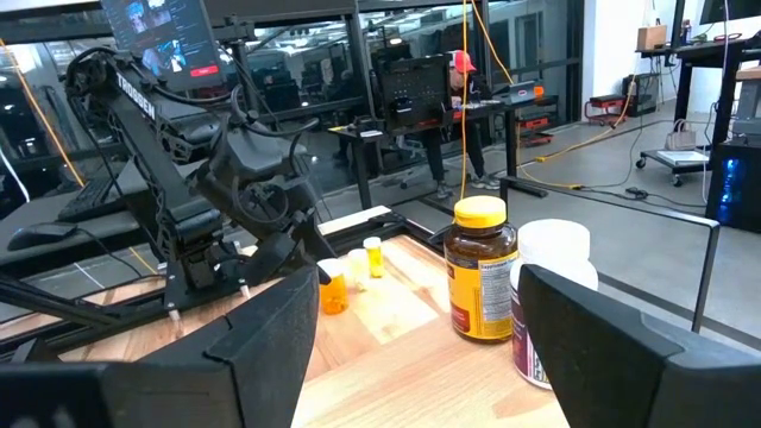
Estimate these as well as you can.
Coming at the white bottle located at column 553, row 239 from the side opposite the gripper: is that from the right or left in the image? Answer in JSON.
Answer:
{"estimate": "right"}
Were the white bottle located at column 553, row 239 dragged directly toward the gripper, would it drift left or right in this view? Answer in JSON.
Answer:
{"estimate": "left"}
